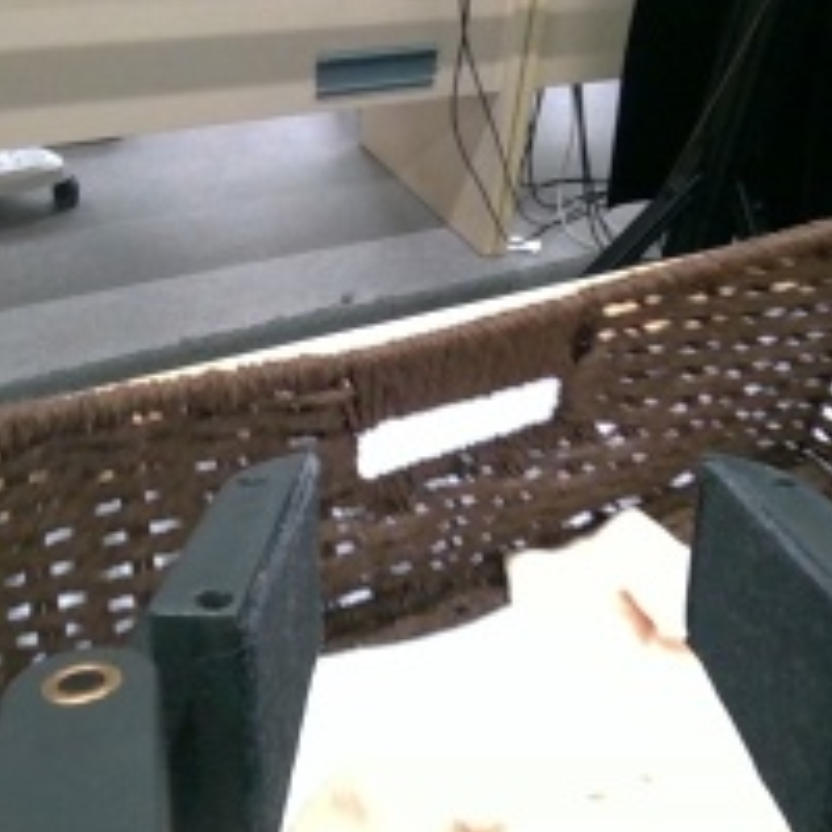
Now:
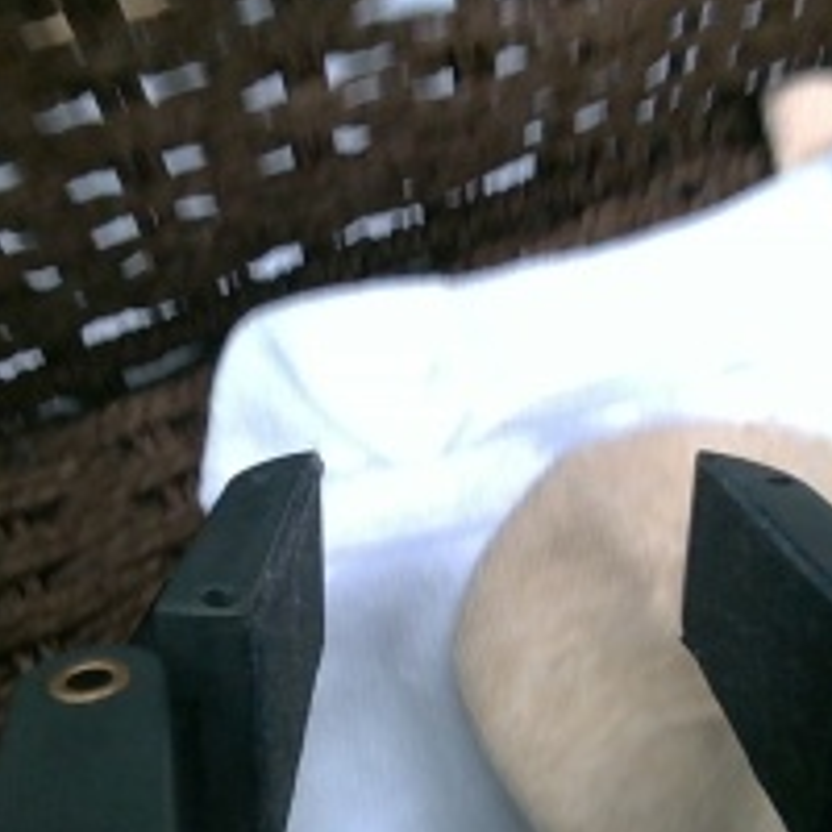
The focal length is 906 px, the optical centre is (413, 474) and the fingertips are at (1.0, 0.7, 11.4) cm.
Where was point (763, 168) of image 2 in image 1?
[505, 598]
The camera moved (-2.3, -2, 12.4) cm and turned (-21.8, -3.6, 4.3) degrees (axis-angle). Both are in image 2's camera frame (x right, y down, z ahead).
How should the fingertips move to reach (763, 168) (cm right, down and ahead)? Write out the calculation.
In image 1: (505, 598)
Lens distortion: small
With the camera's turn undone = (505, 598) rotated by (21.8, 3.6, -4.3) degrees = (562, 238)
Parallax in x = 562 - 763 = -201 px
Pixels from centre = 562 - 413 = 149 px
Depth = (focal length · move right - pixels from centre · move ahead) / parallax = (906 · (-2.3) - 149 · 12.4) / (-201) = (-2083.8 - 1847.6) / (-201) = -3931.4 / (-201) = 19.6 cm
Right of the camera = (x - centre x) · depth / focal length = (763 - 413) · 19.6 / 906 = 7.6 cm
Down from the camera = (y - centre y) · depth / focal length = (168 - 474) · 19.6 / 906 = -6.6 cm
From the fingertips = (right, down, depth) - fingertips = (7.6, -6.6, 19.6) - (1.0, 0.7, 11.4) = (6.6, -7.3, 8.2) cm
Would closing now pinch that exact spot? no
